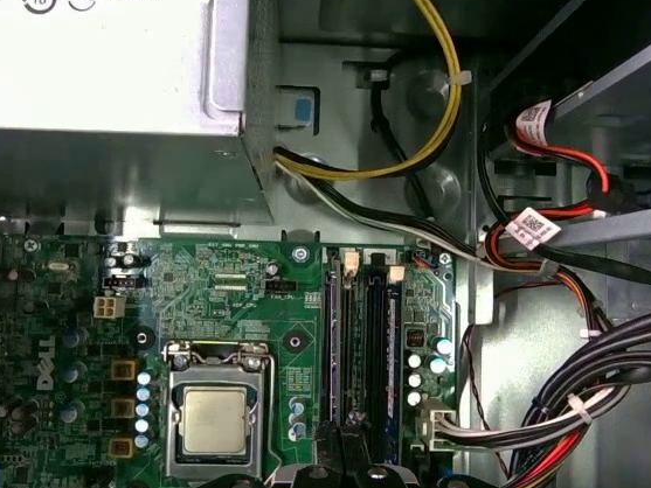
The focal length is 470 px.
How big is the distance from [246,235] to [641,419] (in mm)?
239

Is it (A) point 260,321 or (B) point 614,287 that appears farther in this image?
(A) point 260,321

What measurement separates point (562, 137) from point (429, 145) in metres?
0.058

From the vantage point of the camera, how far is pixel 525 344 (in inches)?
9.86

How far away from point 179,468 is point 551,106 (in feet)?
0.743

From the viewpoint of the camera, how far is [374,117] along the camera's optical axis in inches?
9.84

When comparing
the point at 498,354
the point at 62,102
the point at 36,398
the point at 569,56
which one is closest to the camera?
the point at 62,102

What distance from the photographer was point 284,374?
0.226 meters

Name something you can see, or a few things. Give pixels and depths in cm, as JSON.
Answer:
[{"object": "motherboard", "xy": [243, 284], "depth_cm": 22.9}, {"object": "processor socket", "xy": [216, 423], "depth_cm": 21.7}]

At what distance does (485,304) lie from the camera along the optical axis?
242 mm

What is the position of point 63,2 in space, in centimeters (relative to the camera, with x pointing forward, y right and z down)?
(9.0, -5.2, -4.8)

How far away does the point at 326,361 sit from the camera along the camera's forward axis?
0.224 m

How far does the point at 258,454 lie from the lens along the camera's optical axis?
218 millimetres

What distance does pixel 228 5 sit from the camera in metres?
0.092

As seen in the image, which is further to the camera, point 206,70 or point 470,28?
point 470,28

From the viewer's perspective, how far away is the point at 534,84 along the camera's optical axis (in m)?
0.190

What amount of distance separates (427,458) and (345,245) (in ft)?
0.360

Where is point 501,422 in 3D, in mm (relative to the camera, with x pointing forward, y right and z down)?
(246, 94, 95)
